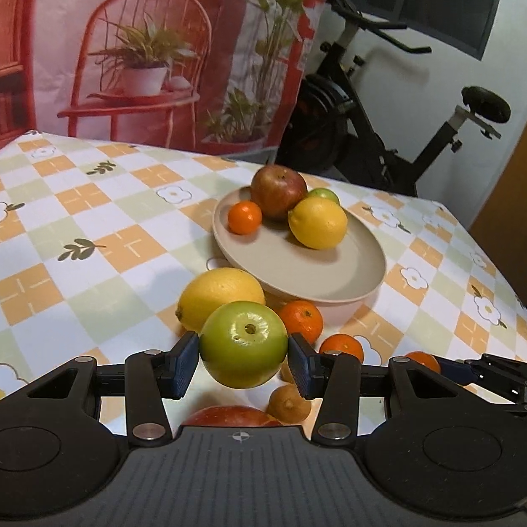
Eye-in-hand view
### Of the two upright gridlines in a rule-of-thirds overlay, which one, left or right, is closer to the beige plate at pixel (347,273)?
Right

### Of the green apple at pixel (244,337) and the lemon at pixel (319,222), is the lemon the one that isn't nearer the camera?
Yes

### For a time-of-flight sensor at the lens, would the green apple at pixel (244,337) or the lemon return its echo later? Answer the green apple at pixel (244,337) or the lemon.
The lemon

